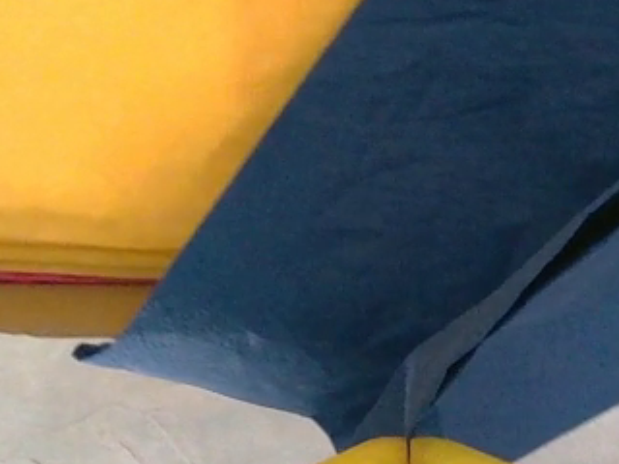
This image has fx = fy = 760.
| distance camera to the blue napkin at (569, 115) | 173 mm |
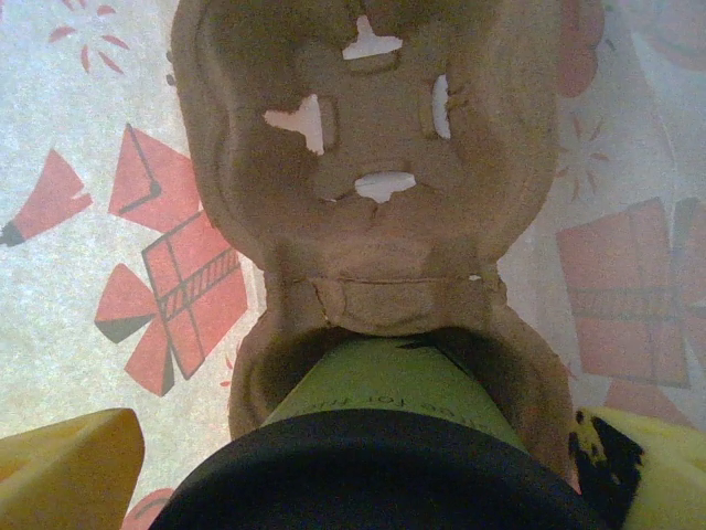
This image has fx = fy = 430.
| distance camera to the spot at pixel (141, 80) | 197 mm |
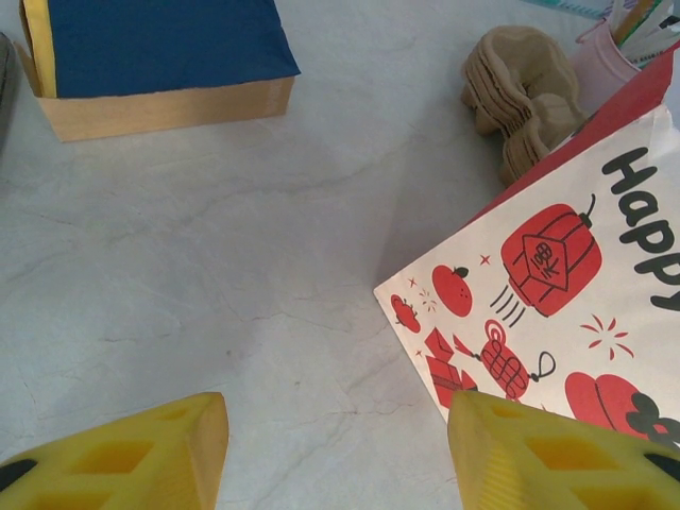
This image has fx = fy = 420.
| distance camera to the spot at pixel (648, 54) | 406 mm |
